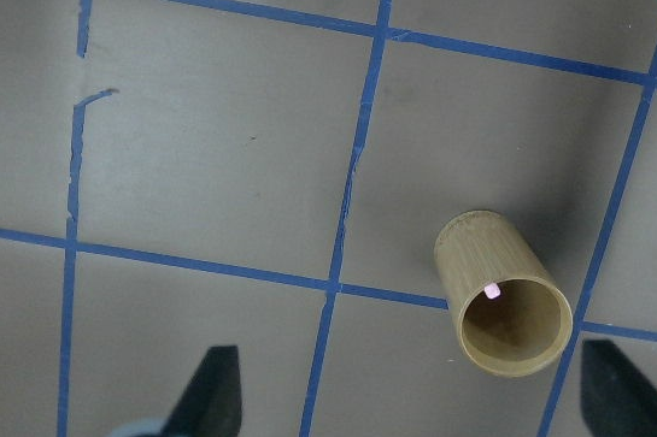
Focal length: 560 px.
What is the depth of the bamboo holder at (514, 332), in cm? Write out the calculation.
Actual size ≈ 14.2 cm
Edge pixels: (446, 225), (543, 366)
Size in the image = √((543 - 446)² + (366 - 225)²) = 171 px
Distance = focal length × actual size / size in the image = 560 × 14.2 / 171 = 46.5 cm
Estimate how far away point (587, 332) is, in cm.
53.8
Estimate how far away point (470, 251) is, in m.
0.440
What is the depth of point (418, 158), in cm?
49.6
